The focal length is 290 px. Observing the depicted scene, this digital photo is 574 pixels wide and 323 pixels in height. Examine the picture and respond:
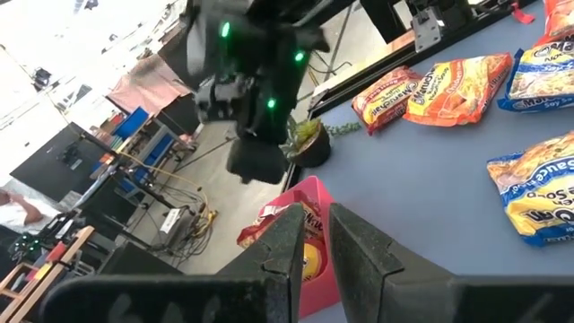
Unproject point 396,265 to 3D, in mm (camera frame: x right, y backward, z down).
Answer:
(23, -61, 21)

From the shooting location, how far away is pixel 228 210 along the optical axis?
2.887m

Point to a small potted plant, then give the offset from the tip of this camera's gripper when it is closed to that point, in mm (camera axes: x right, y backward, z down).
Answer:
(308, 139), offset (28, -458, -67)

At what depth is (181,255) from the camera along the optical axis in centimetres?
291.2

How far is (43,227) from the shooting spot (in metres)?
2.622

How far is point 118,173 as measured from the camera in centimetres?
310.1

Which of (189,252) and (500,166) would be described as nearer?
(500,166)

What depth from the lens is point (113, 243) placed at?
258.9cm

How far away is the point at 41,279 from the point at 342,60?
3.458m

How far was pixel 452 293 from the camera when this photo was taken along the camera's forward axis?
3.8cm

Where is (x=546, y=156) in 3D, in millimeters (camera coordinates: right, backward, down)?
(242, -271, -7)

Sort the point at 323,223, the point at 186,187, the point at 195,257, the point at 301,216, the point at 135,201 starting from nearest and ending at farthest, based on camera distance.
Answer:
the point at 301,216 → the point at 323,223 → the point at 195,257 → the point at 186,187 → the point at 135,201

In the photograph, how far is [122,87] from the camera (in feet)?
15.799

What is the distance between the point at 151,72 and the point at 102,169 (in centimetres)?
252.9

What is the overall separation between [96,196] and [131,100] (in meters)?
2.487

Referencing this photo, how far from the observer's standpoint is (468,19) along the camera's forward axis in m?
0.540

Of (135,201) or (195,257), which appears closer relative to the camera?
(195,257)

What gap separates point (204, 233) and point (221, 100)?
281.9cm
